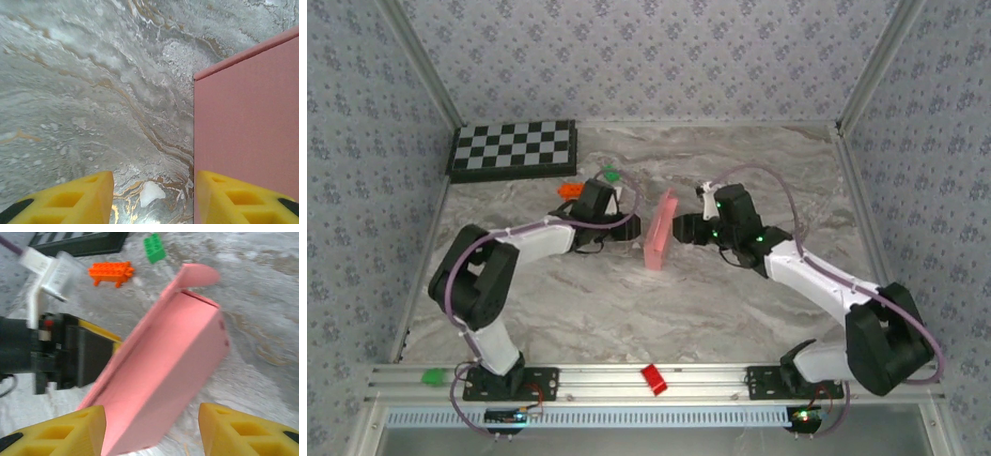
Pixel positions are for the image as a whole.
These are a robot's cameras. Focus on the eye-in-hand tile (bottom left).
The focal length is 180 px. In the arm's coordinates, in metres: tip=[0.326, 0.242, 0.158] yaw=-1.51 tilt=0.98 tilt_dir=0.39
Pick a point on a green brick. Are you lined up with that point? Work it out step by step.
Green brick: pixel (154, 248)
Going straight down, the gripper lands at: (206, 424)
Offset right in the picture ≈ -0.041 m
Offset up in the picture ≈ 0.289 m
Picture right, in the arm's axes = (cos(yaw), sin(yaw)) = (cos(-1.51), sin(-1.51)) = (0.061, -0.998)
Picture up, in the arm's axes = (-sin(yaw), cos(yaw)) = (0.998, 0.061)
Move = offset right * picture right + offset up * picture up = -0.041 * (0.061, -0.998) + 0.289 * (0.998, 0.061) = (0.286, 0.059) m
Goal = tip + move = (0.326, 0.242) + (0.286, 0.059) = (0.612, 0.301) m
Distance to move = sqrt(0.286^2 + 0.059^2) = 0.292 m
Lined up (within 0.02 m)? 0.292 >= 0.02, so no
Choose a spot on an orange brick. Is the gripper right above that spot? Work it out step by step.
Orange brick: pixel (111, 273)
Going straight down, the gripper lands at: (206, 424)
Offset right in the picture ≈ -0.134 m
Offset up in the picture ≈ 0.272 m
Picture right, in the arm's axes = (cos(yaw), sin(yaw)) = (cos(-1.51), sin(-1.51)) = (0.061, -0.998)
Picture up, in the arm's axes = (-sin(yaw), cos(yaw)) = (0.998, 0.061)
Move = offset right * picture right + offset up * picture up = -0.134 * (0.061, -0.998) + 0.272 * (0.998, 0.061) = (0.263, 0.150) m
Goal = tip + move = (0.326, 0.242) + (0.263, 0.150) = (0.589, 0.392) m
Distance to move = sqrt(0.263^2 + 0.150^2) = 0.303 m
Lined up (within 0.02 m)? 0.303 >= 0.02, so no
